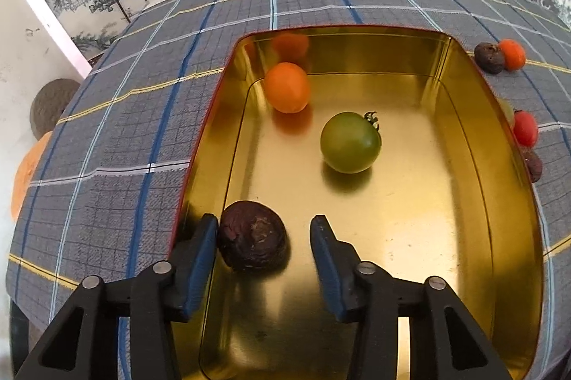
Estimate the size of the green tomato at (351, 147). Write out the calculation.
Actual span ≈ 3.6 cm
Edge pixels: (351, 111), (351, 174)
Span in the image = 174 - 111 = 63 px
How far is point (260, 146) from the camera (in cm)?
17.6
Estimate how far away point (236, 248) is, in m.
0.109
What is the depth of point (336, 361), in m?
0.092
